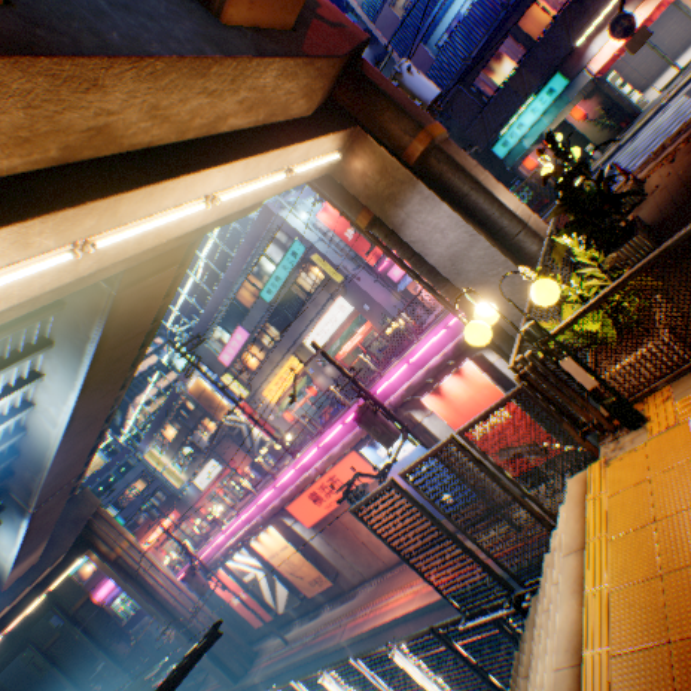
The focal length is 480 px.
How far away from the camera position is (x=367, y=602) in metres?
24.3

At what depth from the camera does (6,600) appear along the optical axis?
91.8 ft

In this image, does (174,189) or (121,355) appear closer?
(174,189)

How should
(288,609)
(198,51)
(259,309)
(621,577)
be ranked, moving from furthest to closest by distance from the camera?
(259,309) → (288,609) → (198,51) → (621,577)

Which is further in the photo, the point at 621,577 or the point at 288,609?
the point at 288,609

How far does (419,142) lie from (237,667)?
33.7 meters

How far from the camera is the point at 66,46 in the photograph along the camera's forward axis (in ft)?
15.3

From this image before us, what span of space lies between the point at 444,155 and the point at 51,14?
28.1ft

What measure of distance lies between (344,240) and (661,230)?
2395cm

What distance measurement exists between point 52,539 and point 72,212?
31.2 m

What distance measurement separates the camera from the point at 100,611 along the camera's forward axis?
42227 mm

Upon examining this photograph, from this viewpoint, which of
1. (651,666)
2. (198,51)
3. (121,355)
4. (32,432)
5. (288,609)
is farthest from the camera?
(288,609)

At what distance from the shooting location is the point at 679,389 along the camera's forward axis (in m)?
4.76

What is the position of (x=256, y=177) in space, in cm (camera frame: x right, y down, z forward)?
(-167, -322, 886)

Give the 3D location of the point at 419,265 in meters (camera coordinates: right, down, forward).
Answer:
(2.08, -2.27, 12.97)

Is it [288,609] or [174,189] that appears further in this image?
[288,609]

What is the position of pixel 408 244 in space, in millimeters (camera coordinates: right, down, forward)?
(1764, -2809, 12771)

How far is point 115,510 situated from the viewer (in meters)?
64.4

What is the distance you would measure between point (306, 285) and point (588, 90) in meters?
20.2

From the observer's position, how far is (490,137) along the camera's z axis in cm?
2127

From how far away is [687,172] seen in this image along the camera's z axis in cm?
891

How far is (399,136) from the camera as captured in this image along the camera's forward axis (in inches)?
446

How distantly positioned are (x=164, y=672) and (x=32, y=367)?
3762 centimetres
